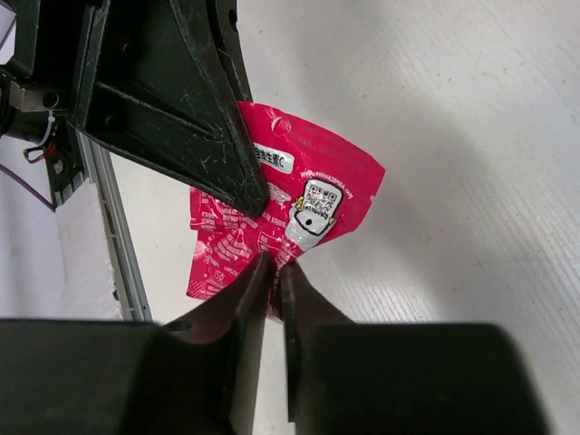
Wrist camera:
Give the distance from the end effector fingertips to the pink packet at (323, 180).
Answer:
The Euclidean distance from the gripper fingertips to the pink packet at (323, 180) is 4.0 cm.
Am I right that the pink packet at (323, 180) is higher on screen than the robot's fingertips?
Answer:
Yes.
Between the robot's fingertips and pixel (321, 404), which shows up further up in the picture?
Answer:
In the picture, the robot's fingertips appear further up.
